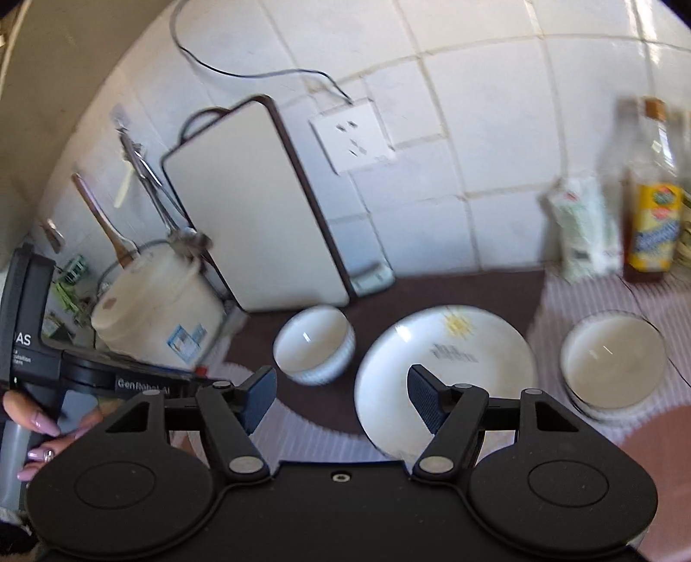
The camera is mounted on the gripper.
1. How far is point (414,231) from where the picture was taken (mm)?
476 mm, roughly.
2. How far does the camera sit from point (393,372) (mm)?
About 387 mm.
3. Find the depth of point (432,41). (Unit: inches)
Approximately 10.5 in.
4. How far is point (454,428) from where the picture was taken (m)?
About 0.070 m.
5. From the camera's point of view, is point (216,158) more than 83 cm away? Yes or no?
No
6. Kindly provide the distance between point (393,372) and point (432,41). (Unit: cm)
40.3 cm
